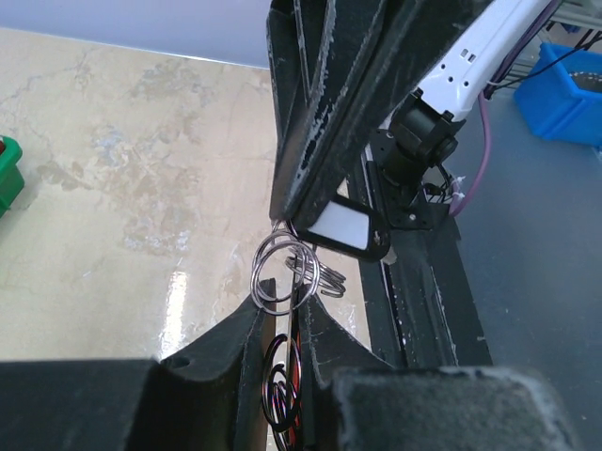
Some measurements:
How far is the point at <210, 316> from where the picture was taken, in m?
0.409 metres
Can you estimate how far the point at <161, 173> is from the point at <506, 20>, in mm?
446 millimetres
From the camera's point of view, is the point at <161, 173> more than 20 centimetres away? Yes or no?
Yes
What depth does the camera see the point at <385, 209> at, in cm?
53.6 centimetres
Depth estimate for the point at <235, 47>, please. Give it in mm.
680 millimetres
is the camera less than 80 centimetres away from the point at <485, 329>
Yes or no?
Yes
